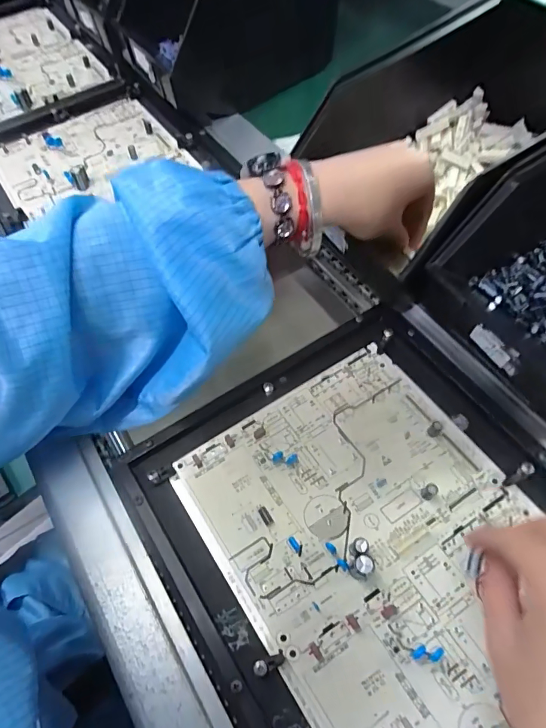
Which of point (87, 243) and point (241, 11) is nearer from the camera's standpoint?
point (87, 243)

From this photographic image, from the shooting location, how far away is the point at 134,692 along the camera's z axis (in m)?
0.22

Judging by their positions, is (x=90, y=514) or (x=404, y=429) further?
(x=404, y=429)

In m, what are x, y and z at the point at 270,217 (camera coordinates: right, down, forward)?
(-0.002, -0.085, 0.266)

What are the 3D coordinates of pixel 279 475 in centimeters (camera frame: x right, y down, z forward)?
(0.4, 8.2, 30.0)

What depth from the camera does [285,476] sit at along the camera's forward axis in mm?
299

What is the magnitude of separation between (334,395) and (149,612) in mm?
201

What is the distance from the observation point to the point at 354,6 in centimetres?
70.9

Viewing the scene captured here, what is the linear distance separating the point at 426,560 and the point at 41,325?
0.27 m

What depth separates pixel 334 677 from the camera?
9.03 inches

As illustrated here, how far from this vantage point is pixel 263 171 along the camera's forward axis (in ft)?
0.88

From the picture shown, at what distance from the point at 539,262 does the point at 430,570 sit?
0.880 ft

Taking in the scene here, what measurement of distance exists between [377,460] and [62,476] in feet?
0.75

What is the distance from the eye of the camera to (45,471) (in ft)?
0.95

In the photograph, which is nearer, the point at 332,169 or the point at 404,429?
the point at 332,169

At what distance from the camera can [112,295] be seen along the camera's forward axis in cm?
24.6

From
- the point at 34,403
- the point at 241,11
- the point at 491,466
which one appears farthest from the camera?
the point at 241,11

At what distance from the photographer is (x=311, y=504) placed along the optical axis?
0.942 ft

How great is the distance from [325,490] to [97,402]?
0.17m

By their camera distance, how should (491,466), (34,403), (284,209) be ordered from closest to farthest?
(34,403) → (284,209) → (491,466)

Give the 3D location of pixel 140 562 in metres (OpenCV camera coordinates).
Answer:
(-0.086, 0.130, 0.258)

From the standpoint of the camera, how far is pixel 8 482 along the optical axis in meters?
0.46

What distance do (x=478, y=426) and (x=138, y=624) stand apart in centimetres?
27.0
